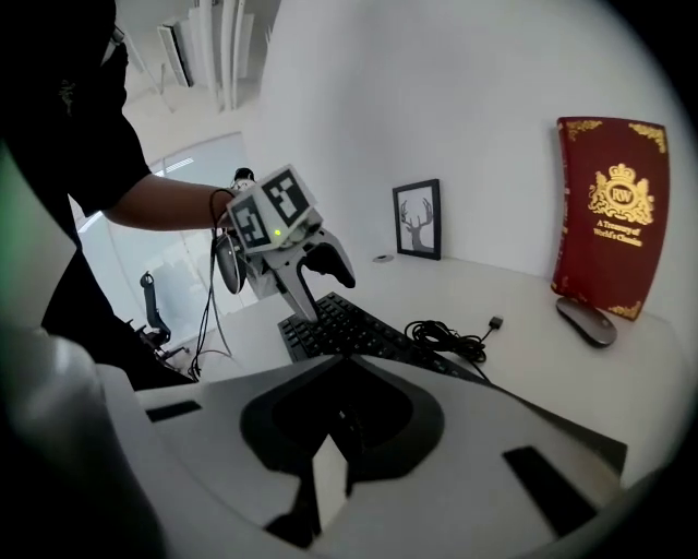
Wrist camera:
(1) So how far away from us is the surface at <448, 372> in this picture? Round it. Answer in a sentence.
Solution: The z-distance from the camera to the surface at <448, 372> is 13 cm.
(2) Find the distance between the surface at <269, 203> and the camera. Round it. Answer in a sentence.
Solution: The image puts the surface at <269, 203> at a depth of 15 cm.
(3) Estimate how far from the lens the surface at <376, 206> is. Round it. Answer in a sentence.
Solution: The camera is separated from the surface at <376, 206> by 56 cm.
(4) Is the surface at <315, 284> nearer the camera than the surface at <230, 155> is?
Solution: yes
(5) From this vantage point, how far off is the surface at <334, 212>? Round it. Answer in a sentence.
Solution: Relative to the camera, the surface at <334, 212> sits at a depth of 85 cm.
(6) Is the surface at <202, 260> in excess of 100 cm from the lens?
Solution: yes
(7) Distance between the surface at <230, 155> and the surface at <448, 372> please
Round it. Answer in a sentence.
Solution: The Euclidean distance from the surface at <230, 155> to the surface at <448, 372> measures 274 cm.
